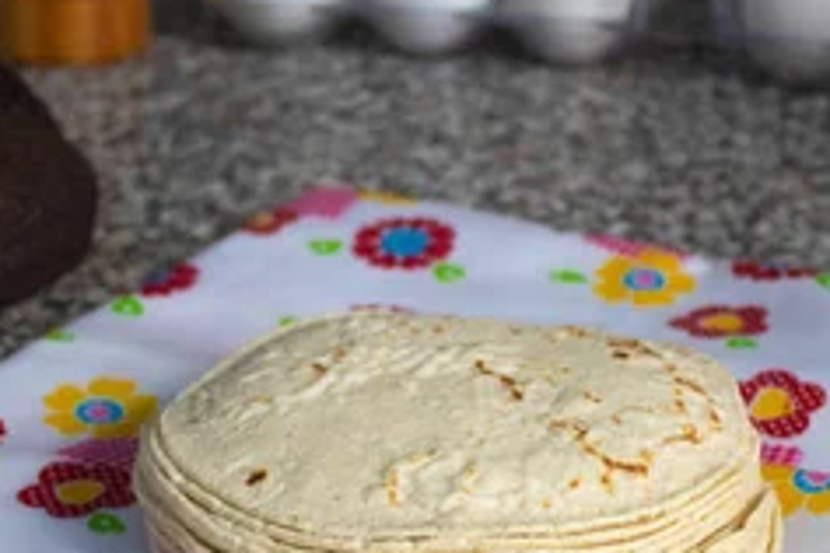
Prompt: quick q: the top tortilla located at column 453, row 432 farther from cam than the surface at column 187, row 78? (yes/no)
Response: no

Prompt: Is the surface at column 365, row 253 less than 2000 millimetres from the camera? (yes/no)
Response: yes

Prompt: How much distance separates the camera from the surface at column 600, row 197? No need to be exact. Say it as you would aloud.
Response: one thousand one hundred twenty-three millimetres

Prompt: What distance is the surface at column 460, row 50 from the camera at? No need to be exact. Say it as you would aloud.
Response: one thousand two hundred forty-five millimetres

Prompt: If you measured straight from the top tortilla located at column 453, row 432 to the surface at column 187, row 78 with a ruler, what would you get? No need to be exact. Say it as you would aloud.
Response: three hundred seventy-seven millimetres

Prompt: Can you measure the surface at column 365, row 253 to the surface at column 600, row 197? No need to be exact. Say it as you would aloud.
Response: one hundred millimetres

